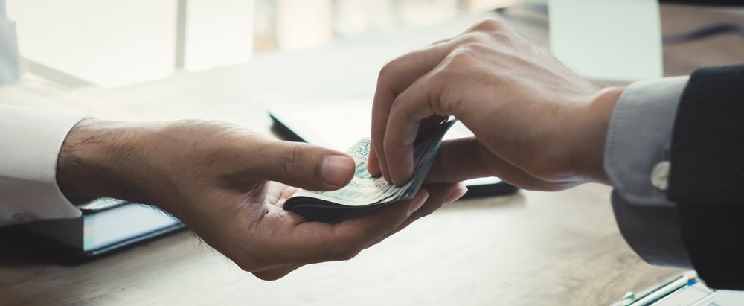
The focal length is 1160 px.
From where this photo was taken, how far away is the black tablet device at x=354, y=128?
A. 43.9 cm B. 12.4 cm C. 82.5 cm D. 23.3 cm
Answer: C
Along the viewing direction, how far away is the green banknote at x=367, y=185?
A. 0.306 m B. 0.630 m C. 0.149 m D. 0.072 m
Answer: B
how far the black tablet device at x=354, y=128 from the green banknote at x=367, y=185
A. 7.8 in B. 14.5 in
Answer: A
